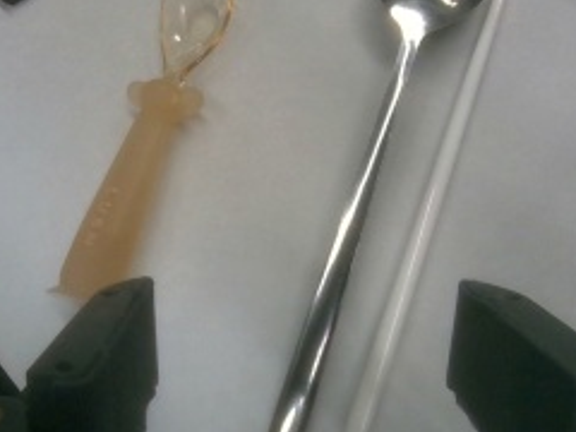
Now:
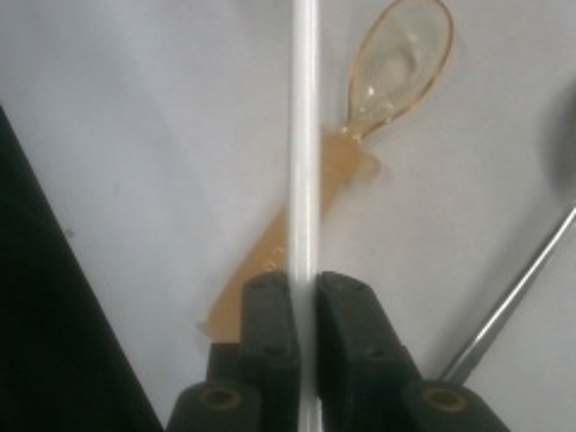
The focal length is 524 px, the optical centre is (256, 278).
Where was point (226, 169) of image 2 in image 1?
[67, 152]
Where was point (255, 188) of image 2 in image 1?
[97, 160]
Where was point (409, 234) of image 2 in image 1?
[257, 152]
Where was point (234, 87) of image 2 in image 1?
[61, 84]
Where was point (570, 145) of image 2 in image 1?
[389, 28]
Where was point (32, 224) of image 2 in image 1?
out of view
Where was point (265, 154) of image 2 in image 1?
[100, 129]
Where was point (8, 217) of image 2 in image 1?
out of view
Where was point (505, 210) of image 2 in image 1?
[346, 101]
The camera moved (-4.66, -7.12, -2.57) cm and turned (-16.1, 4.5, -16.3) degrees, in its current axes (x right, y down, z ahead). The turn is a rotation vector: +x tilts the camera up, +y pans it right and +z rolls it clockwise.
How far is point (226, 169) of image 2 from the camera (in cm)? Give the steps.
Same point in image 1: (67, 152)
Lens distortion: small
Without the rotation = (67, 152) rotated by (16.1, -4.5, 16.3) degrees = (64, -92)
Parallax in y = -92 - 169 = -261 px
Pixels from centre = -92 - 278 = -370 px
Depth = (focal length * move down - pixels from centre * move ahead) / parallax = (524 * (-7.12) - (-370) * (-2.57)) / (-261) = (-3730.88 - 950.9) / (-261) = -4681.78 / (-261) = 17.9 cm
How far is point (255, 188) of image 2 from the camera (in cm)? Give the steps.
Same point in image 1: (97, 160)
Lens distortion: small
Without the rotation = (97, 160) rotated by (16.1, -4.5, 16.3) degrees = (97, -69)
Parallax in y = -69 - 188 = -257 px
Pixels from centre = -69 - 278 = -347 px
Depth = (focal length * move down - pixels from centre * move ahead) / parallax = (524 * (-7.12) - (-347) * (-2.57)) / (-257) = (-3730.88 - 891.79) / (-257) = -4622.67 / (-257) = 18.0 cm
